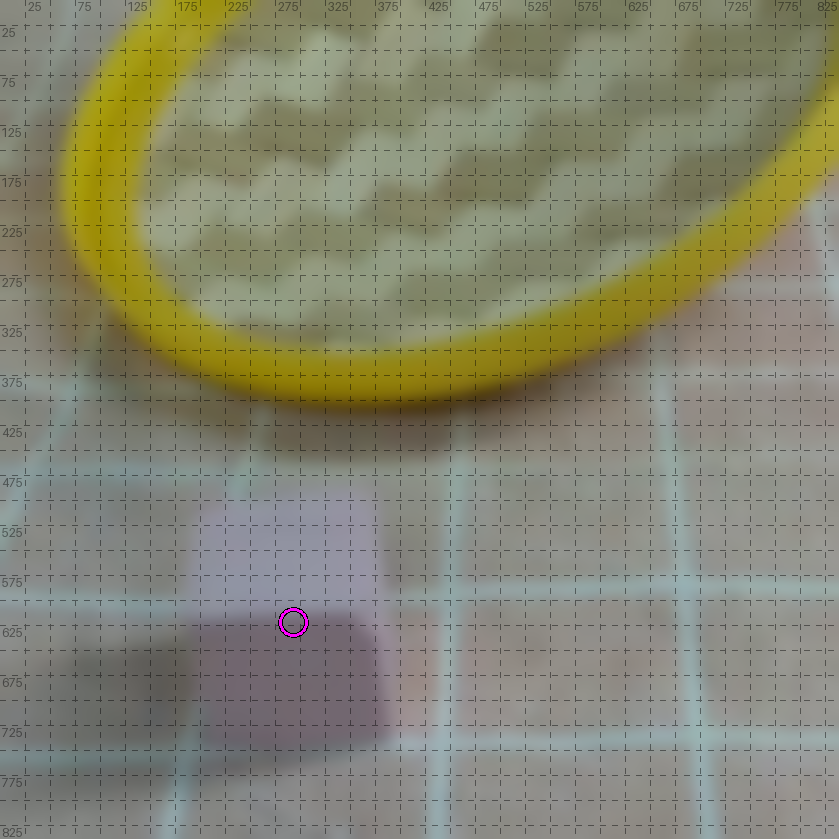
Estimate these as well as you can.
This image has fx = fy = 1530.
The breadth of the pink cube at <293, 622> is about 35 millimetres.
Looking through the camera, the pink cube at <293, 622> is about 265 millimetres away.
